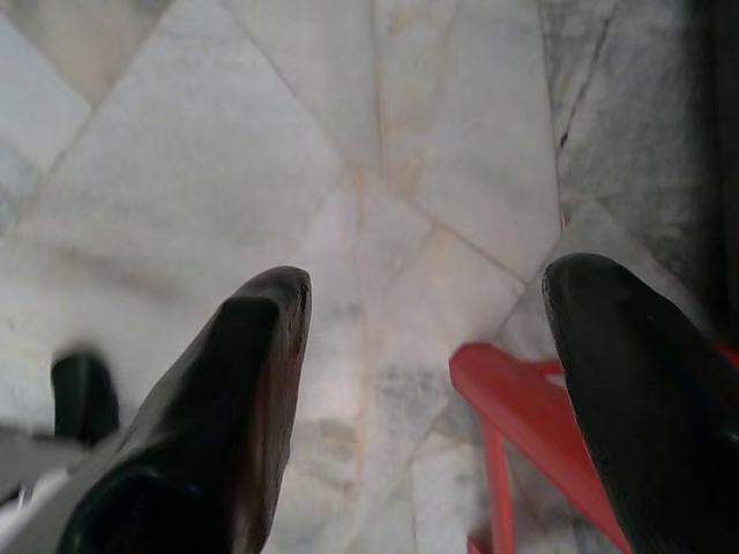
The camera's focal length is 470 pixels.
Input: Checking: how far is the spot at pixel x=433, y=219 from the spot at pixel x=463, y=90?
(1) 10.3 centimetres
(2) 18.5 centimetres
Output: 2
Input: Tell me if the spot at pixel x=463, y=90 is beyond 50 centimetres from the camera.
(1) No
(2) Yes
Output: 2
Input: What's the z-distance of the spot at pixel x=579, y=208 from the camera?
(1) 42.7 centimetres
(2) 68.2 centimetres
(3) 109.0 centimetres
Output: 2
